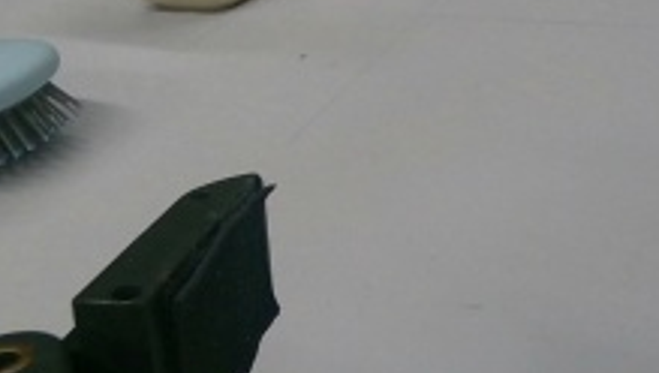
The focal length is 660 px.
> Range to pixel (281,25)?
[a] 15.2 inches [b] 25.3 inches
[a]
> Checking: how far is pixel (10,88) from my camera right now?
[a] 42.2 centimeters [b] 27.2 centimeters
[b]
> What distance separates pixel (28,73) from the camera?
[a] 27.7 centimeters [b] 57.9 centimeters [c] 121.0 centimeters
[a]
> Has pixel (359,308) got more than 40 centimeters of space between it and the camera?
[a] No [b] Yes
[a]
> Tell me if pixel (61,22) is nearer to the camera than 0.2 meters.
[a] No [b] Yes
[a]
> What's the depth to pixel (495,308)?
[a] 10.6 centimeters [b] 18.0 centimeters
[b]
